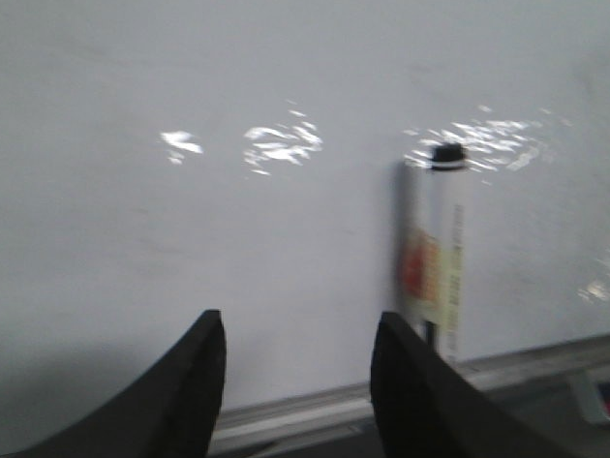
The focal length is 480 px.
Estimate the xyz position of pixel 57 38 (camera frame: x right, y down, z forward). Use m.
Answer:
(-0.092, -0.071, 0.177)

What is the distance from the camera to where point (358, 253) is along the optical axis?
0.241m

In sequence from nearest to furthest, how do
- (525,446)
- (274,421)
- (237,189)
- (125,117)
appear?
(525,446) < (125,117) < (237,189) < (274,421)

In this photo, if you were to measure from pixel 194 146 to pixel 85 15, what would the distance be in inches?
2.46

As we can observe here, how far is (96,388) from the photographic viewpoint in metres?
0.216

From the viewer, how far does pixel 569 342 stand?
30.3 centimetres

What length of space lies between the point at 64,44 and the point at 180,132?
0.052m

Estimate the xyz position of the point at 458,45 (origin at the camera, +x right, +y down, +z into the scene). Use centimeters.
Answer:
(7.4, -8.8, 22.8)

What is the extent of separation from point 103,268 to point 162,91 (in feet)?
0.257

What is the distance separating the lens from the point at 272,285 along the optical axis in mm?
231

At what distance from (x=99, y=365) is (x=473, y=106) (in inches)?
8.46

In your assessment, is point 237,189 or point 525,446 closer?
point 525,446

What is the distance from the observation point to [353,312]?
0.818ft

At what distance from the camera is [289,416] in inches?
9.39

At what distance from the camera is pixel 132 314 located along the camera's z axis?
0.698 feet

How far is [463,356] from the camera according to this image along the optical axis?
0.280 m

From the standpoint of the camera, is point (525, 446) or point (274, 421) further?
point (274, 421)

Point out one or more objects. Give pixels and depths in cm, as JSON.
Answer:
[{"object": "marker", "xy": [441, 248], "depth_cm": 23.8}]
